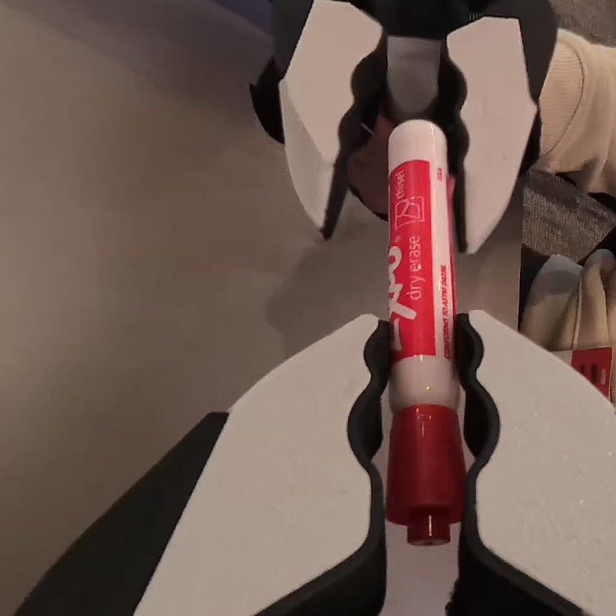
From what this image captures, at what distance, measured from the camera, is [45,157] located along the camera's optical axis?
0.32 m

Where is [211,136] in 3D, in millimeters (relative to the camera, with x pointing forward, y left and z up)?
(352, 49, 96)

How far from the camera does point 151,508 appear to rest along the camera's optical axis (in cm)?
8.1

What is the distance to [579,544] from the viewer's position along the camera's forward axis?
0.204 ft

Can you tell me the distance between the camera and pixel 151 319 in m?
0.29

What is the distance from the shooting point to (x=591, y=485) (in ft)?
0.23

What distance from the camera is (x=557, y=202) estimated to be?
5.011ft

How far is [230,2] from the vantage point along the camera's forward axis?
40.2 cm

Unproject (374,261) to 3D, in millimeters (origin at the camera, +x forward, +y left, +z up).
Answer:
(353, -47, 27)

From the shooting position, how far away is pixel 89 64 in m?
0.35

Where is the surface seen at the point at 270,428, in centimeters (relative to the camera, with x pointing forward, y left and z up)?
(9.3, 0.5, -2.1)

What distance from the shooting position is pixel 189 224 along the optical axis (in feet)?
1.06
